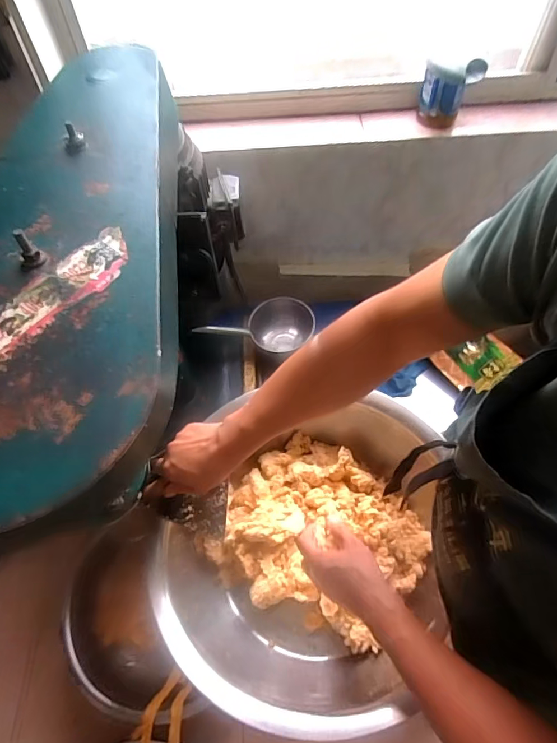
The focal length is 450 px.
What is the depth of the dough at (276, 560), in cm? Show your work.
Endpoints: (228, 484), (410, 593)
Actual span ≈ 34.1 cm
Span in the image = √((410 - 228)² + (593 - 484)²) = 212 px
Distance = focal length × actual span / span in the image = 450 × 34.1 / 212 = 72.4 cm
